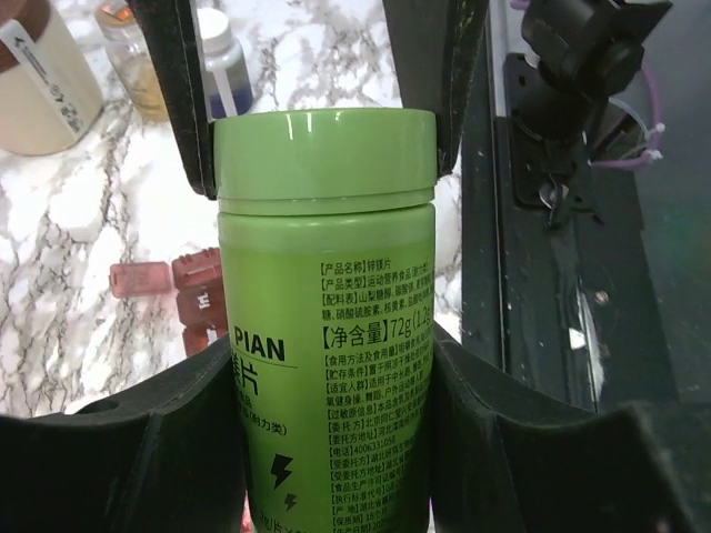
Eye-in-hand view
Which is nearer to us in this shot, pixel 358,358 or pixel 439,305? pixel 358,358
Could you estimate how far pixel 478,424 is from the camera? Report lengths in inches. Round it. 3 inches
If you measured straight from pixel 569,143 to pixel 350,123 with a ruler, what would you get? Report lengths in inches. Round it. 16 inches
